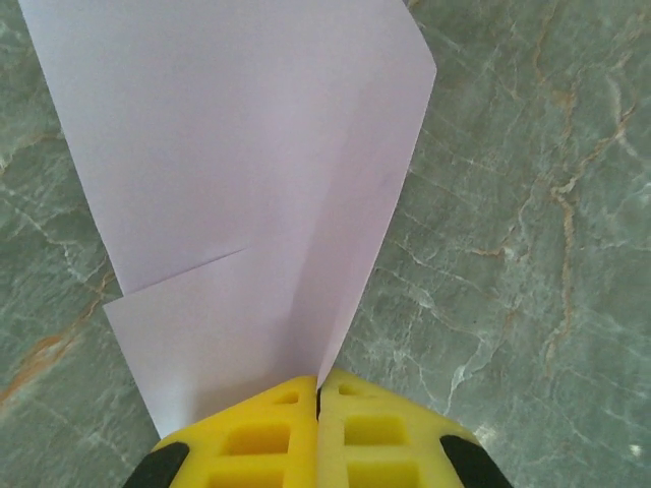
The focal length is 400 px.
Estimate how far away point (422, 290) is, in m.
0.114
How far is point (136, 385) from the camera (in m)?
0.089
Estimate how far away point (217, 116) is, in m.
0.111
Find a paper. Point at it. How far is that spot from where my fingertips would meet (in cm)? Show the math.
Where the fingertips would meet: at (325, 392), depth ≈ 9.4 cm
Paper: at (242, 132), depth ≈ 11.2 cm
Ahead = object depth - fingertip depth = 11.2 - 9.4 = 1.8 cm
Right of the fingertips ≈ -2.3 cm
Down from the fingertips ≈ -6.6 cm
Straight-line distance = √(ahead² + right² + down²) = √(1.8² + (-2.3)² + (-6.6)²) = 7.2 cm
